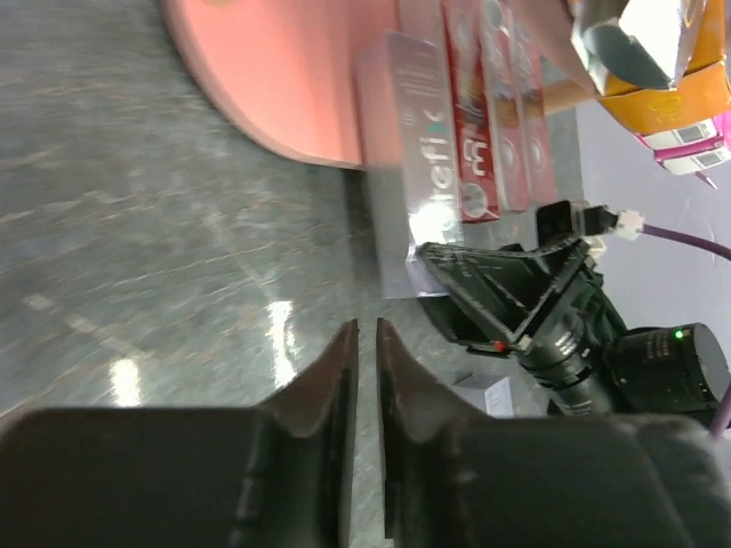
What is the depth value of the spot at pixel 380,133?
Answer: 11.6 inches
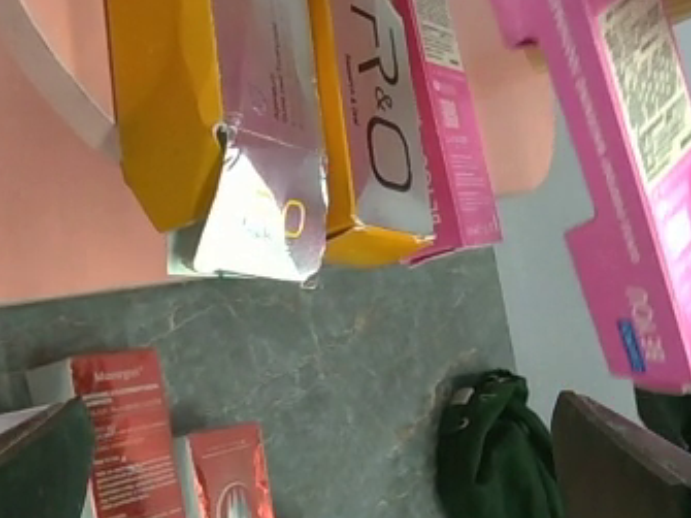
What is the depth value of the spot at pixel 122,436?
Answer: 15.3 inches
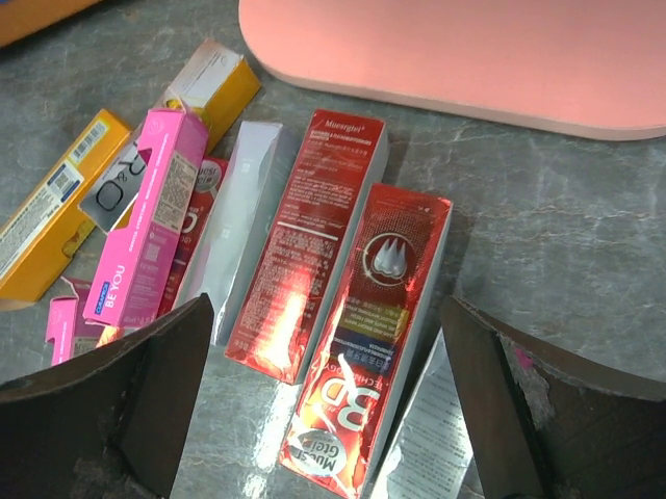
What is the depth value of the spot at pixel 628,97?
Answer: 10.3 inches
